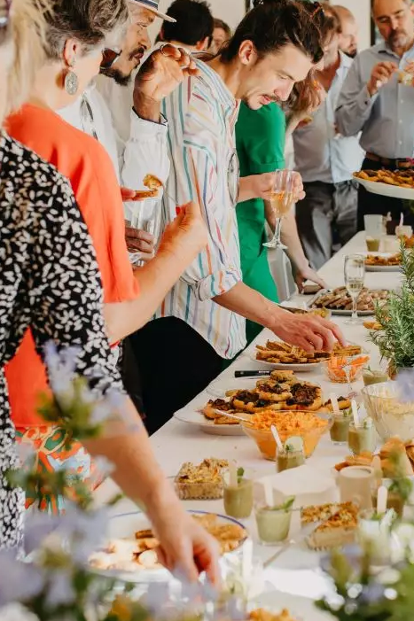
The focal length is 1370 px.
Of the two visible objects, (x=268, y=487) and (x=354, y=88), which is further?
(x=354, y=88)

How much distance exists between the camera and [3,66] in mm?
1716

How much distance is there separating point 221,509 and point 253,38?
177cm

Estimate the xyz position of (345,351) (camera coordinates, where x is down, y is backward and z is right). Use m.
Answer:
(0.10, -3.25, 0.33)

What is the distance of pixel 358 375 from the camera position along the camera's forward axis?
3.02m

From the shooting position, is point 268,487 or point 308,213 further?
point 308,213

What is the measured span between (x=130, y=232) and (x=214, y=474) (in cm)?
129

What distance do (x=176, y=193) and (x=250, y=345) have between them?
1.59 feet

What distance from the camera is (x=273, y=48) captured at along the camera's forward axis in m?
3.62

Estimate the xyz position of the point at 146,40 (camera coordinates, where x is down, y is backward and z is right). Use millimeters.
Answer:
(-754, -3842, -168)

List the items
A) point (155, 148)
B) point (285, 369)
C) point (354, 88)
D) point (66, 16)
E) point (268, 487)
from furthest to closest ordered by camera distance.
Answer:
point (354, 88)
point (155, 148)
point (285, 369)
point (66, 16)
point (268, 487)

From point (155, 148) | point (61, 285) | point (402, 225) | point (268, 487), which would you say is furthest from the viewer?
point (402, 225)

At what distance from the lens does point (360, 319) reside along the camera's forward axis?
13.1 feet

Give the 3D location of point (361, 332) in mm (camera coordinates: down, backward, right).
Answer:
(61, -3750, 422)

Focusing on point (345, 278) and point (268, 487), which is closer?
point (268, 487)

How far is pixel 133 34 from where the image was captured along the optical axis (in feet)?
11.8

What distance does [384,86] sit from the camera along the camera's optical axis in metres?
7.57

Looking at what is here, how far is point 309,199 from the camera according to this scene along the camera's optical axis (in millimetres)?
7972

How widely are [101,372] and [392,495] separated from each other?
576 millimetres

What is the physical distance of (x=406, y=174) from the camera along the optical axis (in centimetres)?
613

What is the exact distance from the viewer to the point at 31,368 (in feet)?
6.96

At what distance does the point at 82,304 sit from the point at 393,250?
3.56 metres

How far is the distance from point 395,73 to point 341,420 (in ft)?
17.3
